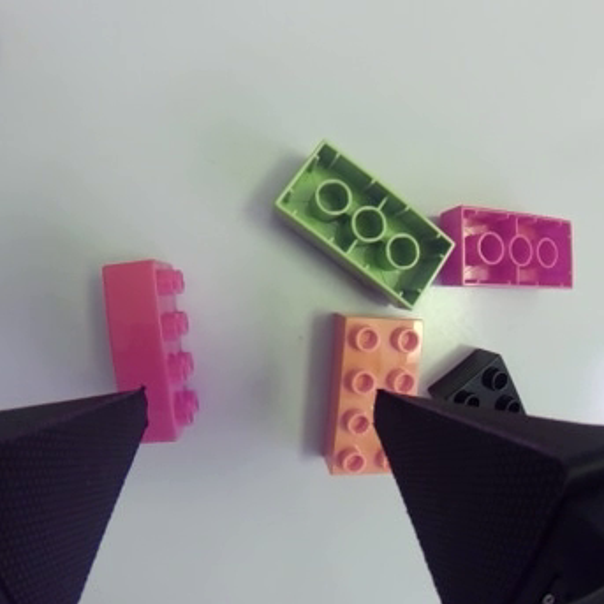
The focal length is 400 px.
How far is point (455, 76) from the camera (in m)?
0.16
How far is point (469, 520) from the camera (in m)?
0.06
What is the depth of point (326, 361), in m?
0.16
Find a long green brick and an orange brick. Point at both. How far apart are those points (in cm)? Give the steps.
Long green brick: pixel (338, 205), depth ≈ 14.7 cm
Orange brick: pixel (377, 349), depth ≈ 14.2 cm
Offset across the image ≈ 5.5 cm
Depth offset = 14.7 - 14.2 = 0.5 cm
Distance = √(offset across the image² + depth offset²) = √(5.5² + 0.5²) = 5.5 cm
